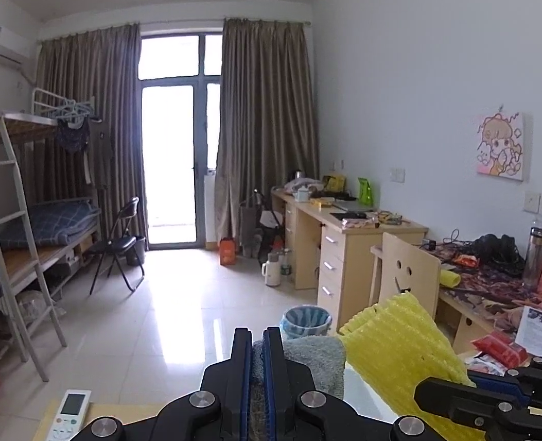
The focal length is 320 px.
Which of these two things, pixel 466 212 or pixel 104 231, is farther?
pixel 104 231

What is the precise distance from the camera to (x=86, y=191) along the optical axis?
3.13 meters

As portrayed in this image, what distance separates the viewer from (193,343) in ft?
5.87

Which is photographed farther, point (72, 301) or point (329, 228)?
point (72, 301)

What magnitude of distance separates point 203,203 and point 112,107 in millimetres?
1552

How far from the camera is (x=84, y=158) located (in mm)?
2694

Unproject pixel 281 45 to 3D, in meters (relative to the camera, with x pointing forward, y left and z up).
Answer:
(3.326, -0.146, 2.061)

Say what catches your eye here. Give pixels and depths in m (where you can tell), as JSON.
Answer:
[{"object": "yellow foam net", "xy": [402, 369]}, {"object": "remote control", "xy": [67, 417], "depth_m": 0.325}, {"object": "grey sock", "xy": [317, 362]}]

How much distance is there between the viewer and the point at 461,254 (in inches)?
45.35

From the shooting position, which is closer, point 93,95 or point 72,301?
point 72,301

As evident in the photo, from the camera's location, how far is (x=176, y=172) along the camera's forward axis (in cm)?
353.5

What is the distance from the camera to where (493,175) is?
1.21m

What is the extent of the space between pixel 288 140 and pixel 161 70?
171.0cm

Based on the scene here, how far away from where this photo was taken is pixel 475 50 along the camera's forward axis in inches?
46.71

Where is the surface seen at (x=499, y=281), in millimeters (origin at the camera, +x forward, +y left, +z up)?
(907, -821, -189)

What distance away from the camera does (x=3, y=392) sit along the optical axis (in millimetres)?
1038

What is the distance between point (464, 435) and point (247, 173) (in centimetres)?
343.1

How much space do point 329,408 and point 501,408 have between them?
89mm
